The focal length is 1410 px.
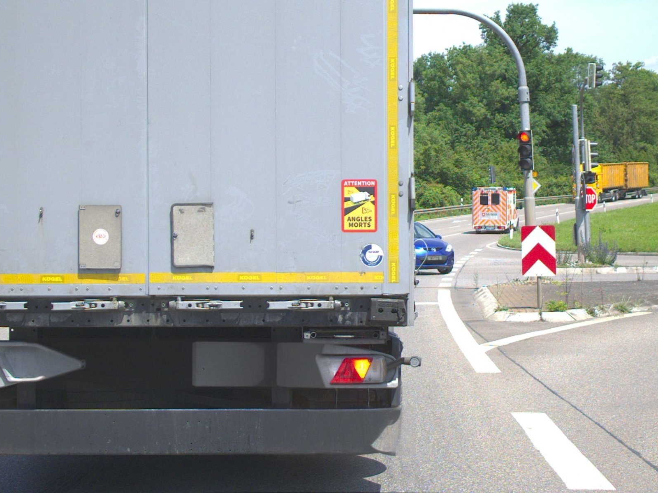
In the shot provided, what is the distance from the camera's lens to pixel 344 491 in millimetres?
7076

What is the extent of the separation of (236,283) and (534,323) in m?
13.9

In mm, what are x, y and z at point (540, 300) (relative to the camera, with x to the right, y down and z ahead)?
(3445, 884, 22993)

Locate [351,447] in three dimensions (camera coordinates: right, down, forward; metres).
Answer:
(0.11, 0.97, 6.83)

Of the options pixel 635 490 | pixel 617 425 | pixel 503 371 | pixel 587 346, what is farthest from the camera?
pixel 587 346

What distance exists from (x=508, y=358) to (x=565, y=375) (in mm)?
1873

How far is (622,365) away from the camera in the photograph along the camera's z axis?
14.6 metres

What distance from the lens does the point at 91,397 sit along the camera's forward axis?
25.1ft

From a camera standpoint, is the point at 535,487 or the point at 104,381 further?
the point at 535,487

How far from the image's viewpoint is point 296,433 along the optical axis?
22.2 ft

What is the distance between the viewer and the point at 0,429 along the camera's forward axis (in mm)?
6828

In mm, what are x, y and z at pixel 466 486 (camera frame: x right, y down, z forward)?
(770, 1339, 7912)

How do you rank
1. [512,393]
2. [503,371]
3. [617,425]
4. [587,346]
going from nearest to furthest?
1. [617,425]
2. [512,393]
3. [503,371]
4. [587,346]

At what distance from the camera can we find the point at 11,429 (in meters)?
6.82

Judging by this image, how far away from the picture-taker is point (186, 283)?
666 cm

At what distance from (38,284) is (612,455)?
411cm

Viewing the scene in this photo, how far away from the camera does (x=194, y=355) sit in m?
11.0

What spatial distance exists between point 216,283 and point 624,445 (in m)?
3.91

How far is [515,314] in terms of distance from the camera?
20.5m

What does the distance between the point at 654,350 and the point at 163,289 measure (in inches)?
413

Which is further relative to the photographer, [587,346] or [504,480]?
[587,346]

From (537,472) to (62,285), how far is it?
10.6ft

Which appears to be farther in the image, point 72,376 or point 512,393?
point 512,393
